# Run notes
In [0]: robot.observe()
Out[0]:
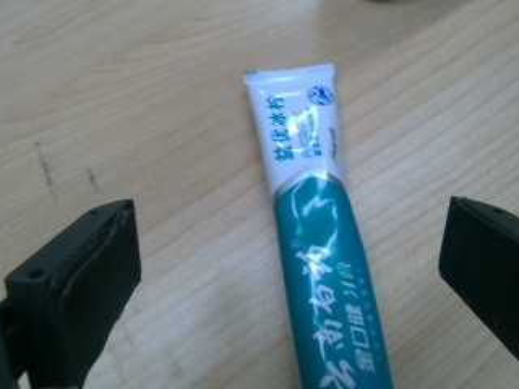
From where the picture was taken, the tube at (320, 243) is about 134 mm away.
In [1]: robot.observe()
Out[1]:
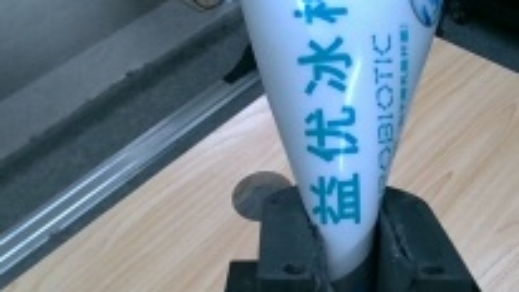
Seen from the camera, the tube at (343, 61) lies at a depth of 78 mm.
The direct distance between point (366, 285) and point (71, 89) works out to 1540 mm.
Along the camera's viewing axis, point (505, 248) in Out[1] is 372 mm out.
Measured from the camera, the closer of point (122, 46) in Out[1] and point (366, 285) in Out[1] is point (366, 285) in Out[1].
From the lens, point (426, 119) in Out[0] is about 173 mm away.
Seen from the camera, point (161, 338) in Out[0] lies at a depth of 147 mm.
